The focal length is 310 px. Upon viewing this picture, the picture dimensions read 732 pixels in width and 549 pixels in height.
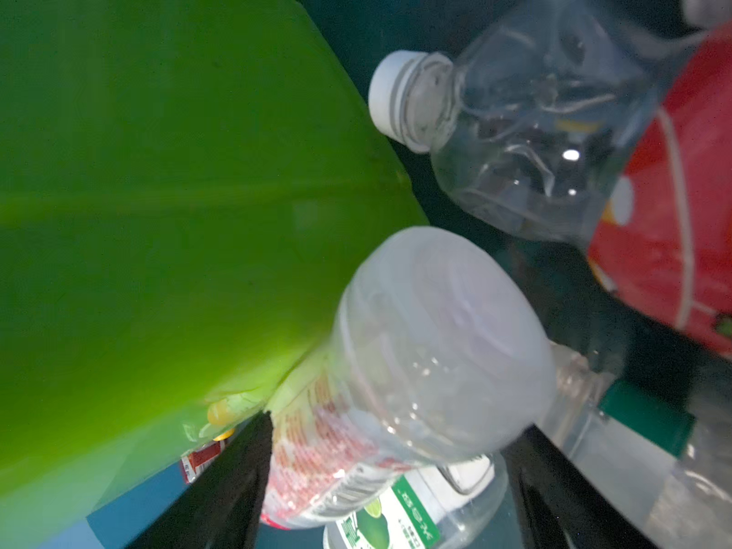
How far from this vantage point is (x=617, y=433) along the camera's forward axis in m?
0.082

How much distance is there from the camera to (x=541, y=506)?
0.080m

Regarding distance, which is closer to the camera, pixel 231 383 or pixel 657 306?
pixel 657 306

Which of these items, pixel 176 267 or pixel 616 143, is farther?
pixel 176 267

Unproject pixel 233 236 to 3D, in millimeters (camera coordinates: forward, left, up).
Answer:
(98, 41, 12)

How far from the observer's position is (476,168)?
0.294 ft

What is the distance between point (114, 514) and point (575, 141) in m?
0.896

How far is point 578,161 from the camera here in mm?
64

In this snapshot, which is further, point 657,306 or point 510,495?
point 510,495

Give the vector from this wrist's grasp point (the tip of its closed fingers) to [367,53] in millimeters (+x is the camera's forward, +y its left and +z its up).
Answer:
(68, 3, 160)

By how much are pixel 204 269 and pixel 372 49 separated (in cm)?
14.4

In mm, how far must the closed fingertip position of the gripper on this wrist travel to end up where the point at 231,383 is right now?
48

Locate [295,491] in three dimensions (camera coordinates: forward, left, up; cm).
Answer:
(10.7, 2.2, -6.6)

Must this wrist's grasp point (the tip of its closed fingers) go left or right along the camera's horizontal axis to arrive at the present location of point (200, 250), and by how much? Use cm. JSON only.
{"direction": "left", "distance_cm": 5.2}

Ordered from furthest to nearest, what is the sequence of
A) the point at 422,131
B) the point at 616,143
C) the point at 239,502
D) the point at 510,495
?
the point at 510,495 > the point at 422,131 > the point at 239,502 > the point at 616,143

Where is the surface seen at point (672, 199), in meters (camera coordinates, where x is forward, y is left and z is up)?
(0.048, -0.051, 0.012)

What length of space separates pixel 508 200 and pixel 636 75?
0.036 m

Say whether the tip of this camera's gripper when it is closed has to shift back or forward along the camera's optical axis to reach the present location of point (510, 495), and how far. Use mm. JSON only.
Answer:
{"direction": "forward", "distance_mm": 56}

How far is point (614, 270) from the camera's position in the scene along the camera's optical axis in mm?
62

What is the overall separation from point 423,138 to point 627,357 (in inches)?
3.94

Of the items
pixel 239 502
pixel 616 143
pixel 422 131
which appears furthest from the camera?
pixel 422 131

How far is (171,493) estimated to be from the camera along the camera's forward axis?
2.201ft

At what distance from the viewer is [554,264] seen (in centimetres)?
11.6

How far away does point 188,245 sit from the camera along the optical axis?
0.089 metres

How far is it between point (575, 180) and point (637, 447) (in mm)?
68

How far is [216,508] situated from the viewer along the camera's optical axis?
7.2 cm

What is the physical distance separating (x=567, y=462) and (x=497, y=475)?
3.53 inches
